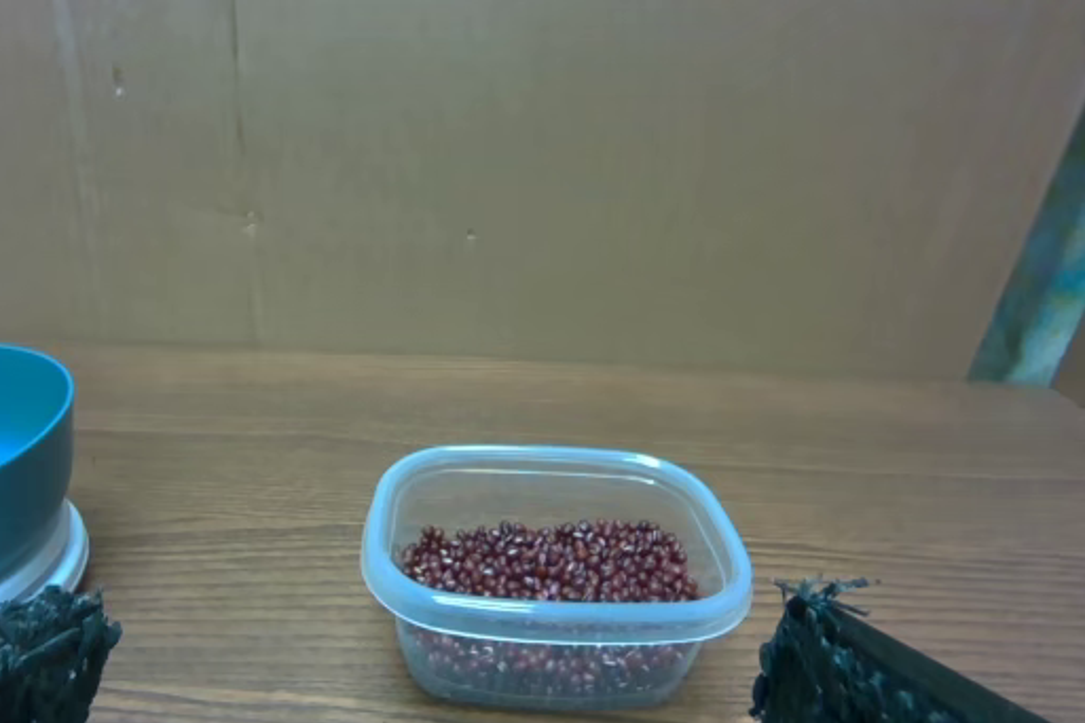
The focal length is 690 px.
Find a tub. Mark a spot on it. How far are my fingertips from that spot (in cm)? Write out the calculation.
Where the fingertips would meet: pixel (443, 629), depth ≈ 9.5 cm
Tub: pixel (557, 633), depth ≈ 25.0 cm
Ahead = object depth - fingertip depth = 25.0 - 9.5 = 15.5 cm
Right of the fingertips ≈ 4.1 cm
Down from the fingertips ≈ 5.9 cm
Straight-line distance = √(ahead² + right² + down²) = √(15.5² + 4.1² + 5.9²) = 17.1 cm
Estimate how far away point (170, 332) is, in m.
0.636
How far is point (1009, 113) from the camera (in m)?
0.535
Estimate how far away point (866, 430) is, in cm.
53.5
